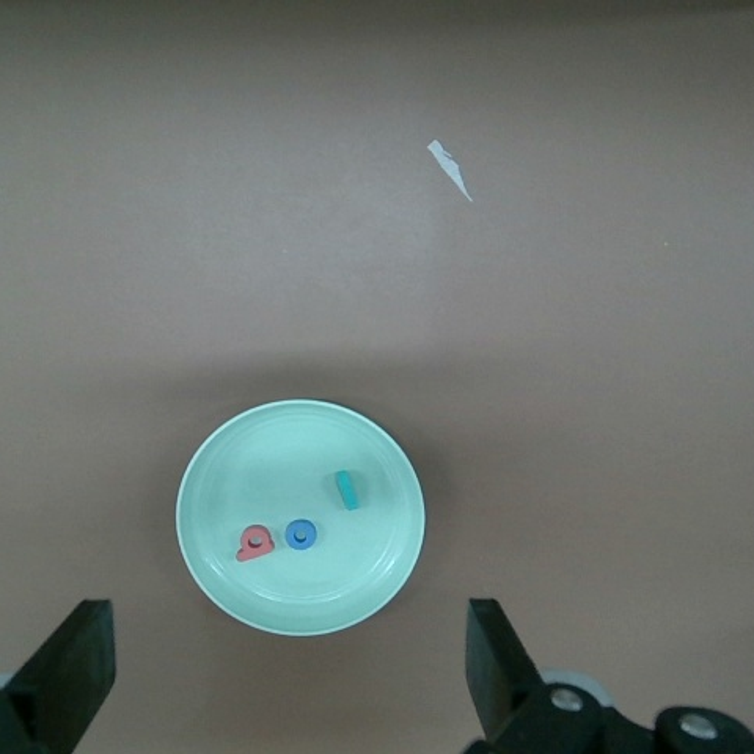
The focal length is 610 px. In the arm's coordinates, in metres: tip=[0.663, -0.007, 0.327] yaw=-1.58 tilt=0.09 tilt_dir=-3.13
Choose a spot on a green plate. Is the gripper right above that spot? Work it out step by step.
Green plate: at (215, 473)
Spot straight below the gripper: (316, 387)
Offset right in the image ≈ -0.083 m
Offset up in the image ≈ -0.067 m
Image right, in the arm's axes = (cos(yaw), sin(yaw)) = (cos(-1.58), sin(-1.58)) = (-0.009, -1.000)
Image up, in the arm's axes = (-sin(yaw), cos(yaw)) = (1.000, -0.009)
Move = offset right · image right + offset up · image up = -0.083 · (-0.009, -1.000) + (-0.067) · (1.000, -0.009) = (-0.066, 0.084) m
Goal = tip + move = (0.663, -0.007) + (-0.066, 0.084) = (0.597, 0.077) m
Length of the move = √((-0.066)² + 0.084²) = 0.107 m
Lined up (within 0.02 m)? 0.107 ≥ 0.02, so no
